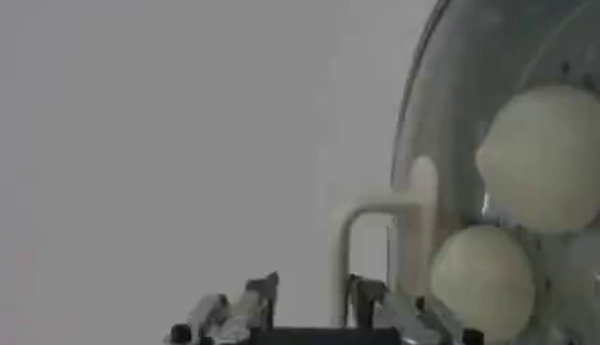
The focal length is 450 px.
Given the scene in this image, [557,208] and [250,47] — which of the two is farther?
[250,47]

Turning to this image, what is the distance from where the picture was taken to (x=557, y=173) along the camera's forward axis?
0.22 m

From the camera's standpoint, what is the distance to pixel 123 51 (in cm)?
53.2

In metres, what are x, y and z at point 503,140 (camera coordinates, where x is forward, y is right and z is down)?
(0.237, 0.108, -0.017)

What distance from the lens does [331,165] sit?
0.56 meters

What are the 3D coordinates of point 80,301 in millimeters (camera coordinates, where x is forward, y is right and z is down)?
(558, -280, 164)

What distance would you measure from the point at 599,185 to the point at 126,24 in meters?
0.51

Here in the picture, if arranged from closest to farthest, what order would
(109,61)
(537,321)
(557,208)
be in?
(557,208)
(537,321)
(109,61)

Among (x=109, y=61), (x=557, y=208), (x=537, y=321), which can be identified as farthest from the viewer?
(x=109, y=61)

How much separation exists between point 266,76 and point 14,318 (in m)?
0.44

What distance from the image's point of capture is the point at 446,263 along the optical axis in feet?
0.98

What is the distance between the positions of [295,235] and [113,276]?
23.8 centimetres

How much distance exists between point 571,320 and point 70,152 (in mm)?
534

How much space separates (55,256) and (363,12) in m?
0.49

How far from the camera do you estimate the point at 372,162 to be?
0.56 meters

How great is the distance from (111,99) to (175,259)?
0.21 meters

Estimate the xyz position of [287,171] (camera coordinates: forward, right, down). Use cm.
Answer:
(56.2, -1.5, -0.1)

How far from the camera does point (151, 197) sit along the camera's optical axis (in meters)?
0.55

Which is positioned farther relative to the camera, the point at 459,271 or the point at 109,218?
the point at 109,218

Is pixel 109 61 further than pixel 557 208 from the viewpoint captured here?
Yes

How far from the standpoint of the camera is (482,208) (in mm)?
321

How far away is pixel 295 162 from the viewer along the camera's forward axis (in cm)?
56.1

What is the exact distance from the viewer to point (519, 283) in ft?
0.89
